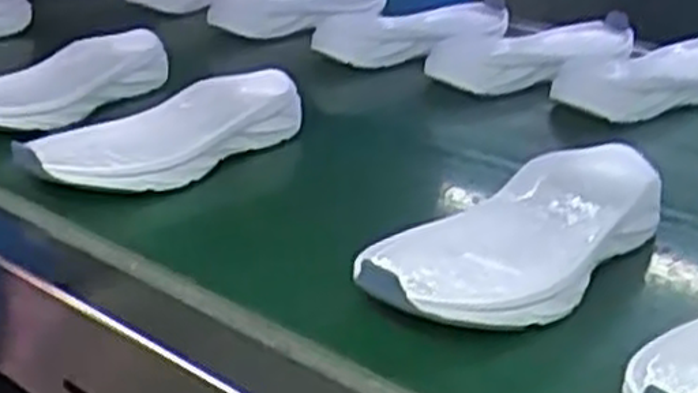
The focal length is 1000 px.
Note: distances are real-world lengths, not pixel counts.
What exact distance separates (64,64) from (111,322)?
34.7 centimetres

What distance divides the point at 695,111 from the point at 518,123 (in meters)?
0.14

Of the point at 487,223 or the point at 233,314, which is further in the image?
the point at 487,223

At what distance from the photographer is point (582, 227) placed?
0.55 m

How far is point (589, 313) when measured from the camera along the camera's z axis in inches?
20.16

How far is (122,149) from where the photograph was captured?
0.68 meters

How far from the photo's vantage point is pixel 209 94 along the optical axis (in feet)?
2.35

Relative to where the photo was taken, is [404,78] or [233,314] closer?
[233,314]

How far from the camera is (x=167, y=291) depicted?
19.27 inches

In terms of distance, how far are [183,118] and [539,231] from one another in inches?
10.42

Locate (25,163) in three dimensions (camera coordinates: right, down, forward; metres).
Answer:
(-0.193, -0.020, 0.586)

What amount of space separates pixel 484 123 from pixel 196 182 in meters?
0.27

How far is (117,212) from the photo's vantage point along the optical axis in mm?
600

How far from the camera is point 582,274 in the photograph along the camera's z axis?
0.50 metres

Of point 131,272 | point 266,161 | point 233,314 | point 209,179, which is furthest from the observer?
point 266,161

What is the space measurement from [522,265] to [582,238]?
0.133 ft

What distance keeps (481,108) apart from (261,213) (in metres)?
0.21

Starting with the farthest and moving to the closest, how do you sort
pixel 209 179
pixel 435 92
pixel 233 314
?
pixel 435 92 > pixel 209 179 > pixel 233 314

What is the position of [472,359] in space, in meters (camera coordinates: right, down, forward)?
(0.057, 0.076, 0.468)

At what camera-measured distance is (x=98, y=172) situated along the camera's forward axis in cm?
58.5

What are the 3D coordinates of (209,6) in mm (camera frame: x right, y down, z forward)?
(-149, -203, 1058)

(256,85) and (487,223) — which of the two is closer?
(487,223)

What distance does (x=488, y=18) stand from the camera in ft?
3.21
